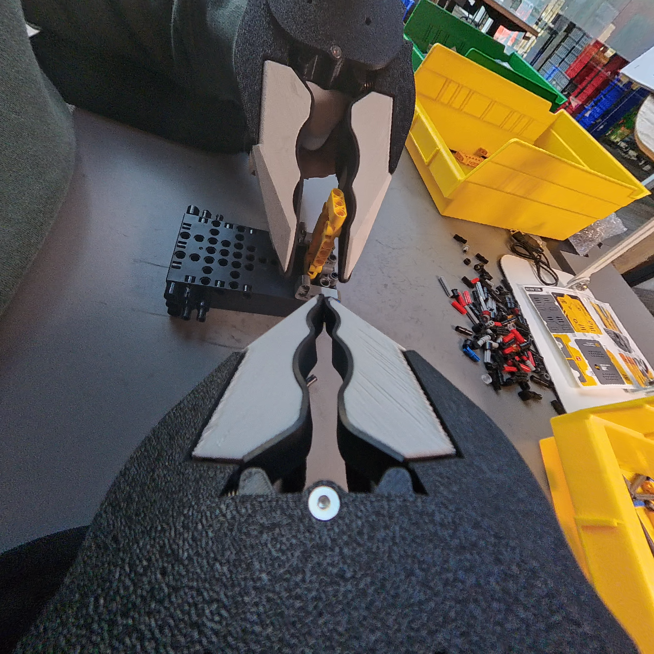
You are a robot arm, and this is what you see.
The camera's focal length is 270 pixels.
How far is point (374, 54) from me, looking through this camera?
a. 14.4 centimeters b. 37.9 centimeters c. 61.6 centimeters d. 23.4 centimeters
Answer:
a
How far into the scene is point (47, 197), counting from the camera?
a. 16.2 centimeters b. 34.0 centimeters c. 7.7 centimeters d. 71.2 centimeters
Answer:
a
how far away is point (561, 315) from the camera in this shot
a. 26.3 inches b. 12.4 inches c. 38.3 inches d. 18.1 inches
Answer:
b
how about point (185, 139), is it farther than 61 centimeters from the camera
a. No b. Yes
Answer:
a
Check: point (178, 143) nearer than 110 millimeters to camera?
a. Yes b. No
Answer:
b
